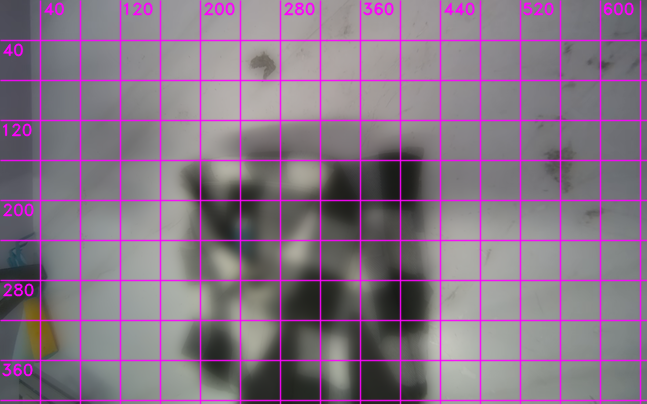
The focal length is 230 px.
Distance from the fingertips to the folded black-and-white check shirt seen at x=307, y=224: 3 in.
